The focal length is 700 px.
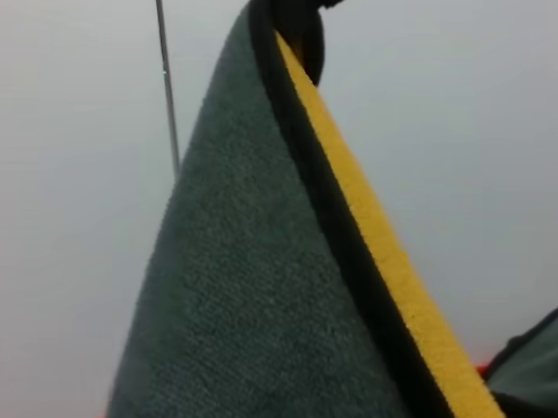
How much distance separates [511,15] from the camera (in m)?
0.590

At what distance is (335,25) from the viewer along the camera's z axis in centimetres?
55.7

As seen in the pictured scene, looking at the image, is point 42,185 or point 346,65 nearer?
point 42,185

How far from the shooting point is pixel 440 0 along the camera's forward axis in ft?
1.904

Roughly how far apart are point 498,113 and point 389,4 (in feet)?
0.400

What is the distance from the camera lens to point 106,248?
1.541 feet

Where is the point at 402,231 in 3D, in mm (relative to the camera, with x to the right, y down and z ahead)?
(93, 17, 532)

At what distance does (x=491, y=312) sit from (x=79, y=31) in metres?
0.363

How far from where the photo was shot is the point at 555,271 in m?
0.547

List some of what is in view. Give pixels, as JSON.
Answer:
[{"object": "towel", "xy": [238, 340]}]

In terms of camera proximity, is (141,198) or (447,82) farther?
(447,82)

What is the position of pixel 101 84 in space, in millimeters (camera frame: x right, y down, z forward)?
(-125, -87, 496)

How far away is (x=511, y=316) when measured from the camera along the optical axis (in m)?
0.532

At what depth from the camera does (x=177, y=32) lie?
20.36 inches

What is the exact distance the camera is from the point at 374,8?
1.861 feet

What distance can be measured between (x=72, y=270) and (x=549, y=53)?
0.412 m

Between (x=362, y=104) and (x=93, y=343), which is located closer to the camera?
(x=93, y=343)

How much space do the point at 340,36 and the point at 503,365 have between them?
0.897ft
